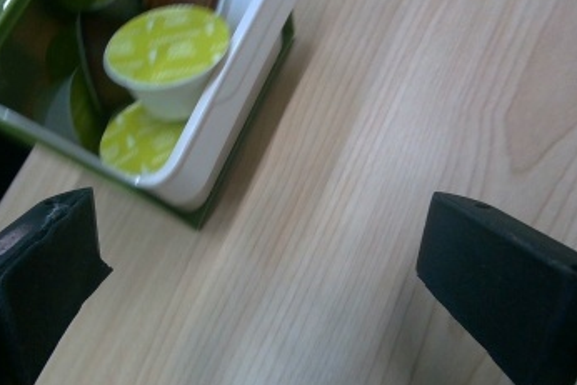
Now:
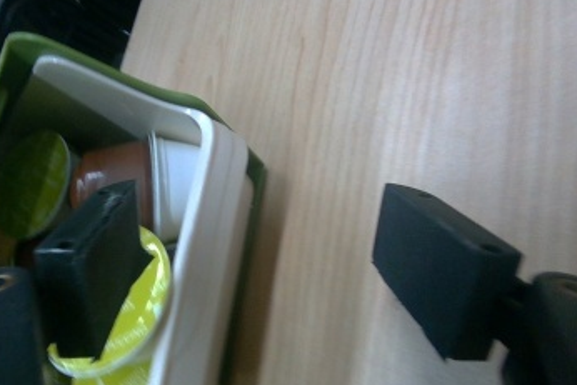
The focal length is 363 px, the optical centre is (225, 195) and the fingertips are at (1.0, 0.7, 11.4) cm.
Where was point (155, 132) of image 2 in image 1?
out of view
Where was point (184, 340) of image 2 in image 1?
[226, 93]
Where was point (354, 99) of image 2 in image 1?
out of view
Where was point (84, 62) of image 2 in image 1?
out of view
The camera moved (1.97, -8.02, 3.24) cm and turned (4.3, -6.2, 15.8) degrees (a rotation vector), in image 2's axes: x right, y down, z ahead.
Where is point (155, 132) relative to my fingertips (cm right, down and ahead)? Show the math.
Match in image 1: out of view, so can't triangulate
Depth by eye ≈ 16.5 cm
Right of the camera = (x - centre x) · depth / focal length = (155 - 225) · 16.5 / 363 = -3.2 cm
Down from the camera = (y - centre y) · depth / focal length = (132 - 195) · 16.5 / 363 = -2.9 cm
Offset = (right, down, depth) - fingertips = (-3.2, -2.9, 16.5) - (1.0, 0.7, 11.4) = (-4.2, -3.6, 5.1) cm
Between the fingers? no
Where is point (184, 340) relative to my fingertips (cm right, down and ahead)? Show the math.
Match in image 1: (226, 93)
Lens distortion: small
Corrected for the turn = (226, 93) rotated by (-4.3, 6.2, -15.8) degrees = (241, 120)
Parallax in y = 120 - 340 = -220 px
Pixels from centre = 120 - 195 = -75 px
Depth = (focal length · move down - pixels from centre · move ahead) / parallax = (363 · (-8.02) - (-75) · 3.24) / (-220) = (-2911.26 - (-243)) / (-220) = -2668.26 / (-220) = 12.1 cm
Right of the camera = (x - centre x) · depth / focal length = (184 - 225) · 12.1 / 363 = -1.4 cm
Down from the camera = (y - centre y) · depth / focal length = (340 - 195) · 12.1 / 363 = 4.8 cm
Offset = (right, down, depth) - fingertips = (-1.4, 4.8, 12.1) - (1.0, 0.7, 11.4) = (-2.4, 4.1, 0.7) cm
Between the fingers? no
